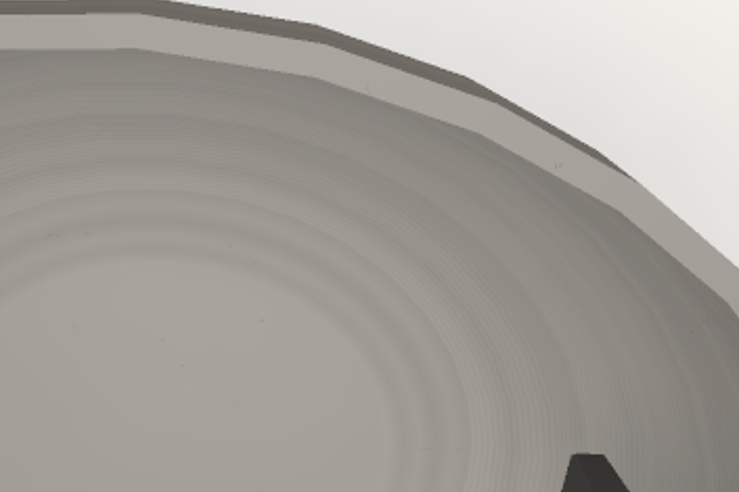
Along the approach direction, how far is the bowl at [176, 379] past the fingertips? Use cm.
Close to 2 centimetres.
